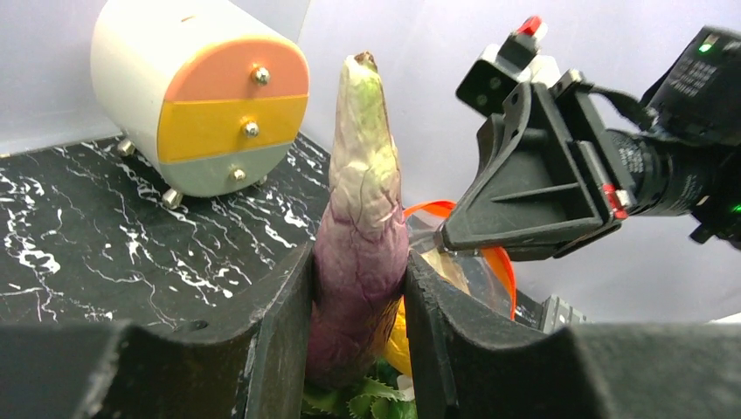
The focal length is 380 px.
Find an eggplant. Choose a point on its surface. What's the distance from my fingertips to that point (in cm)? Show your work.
Where the fingertips would meet: at (358, 260), depth: about 14.9 cm
Eggplant: at (358, 218), depth: about 10.7 cm
Forward = object depth - fingertip depth = 10.7 - 14.9 = -4.2 cm
Right of the fingertips: about 0.1 cm
Down from the fingertips: about -1.7 cm
Straight-line distance = sqrt(forward^2 + right^2 + down^2) = sqrt((-4.2)^2 + 0.1^2 + (-1.7)^2) = 4.5 cm
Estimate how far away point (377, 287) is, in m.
0.104
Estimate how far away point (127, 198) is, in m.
0.502
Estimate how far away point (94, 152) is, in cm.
54.4
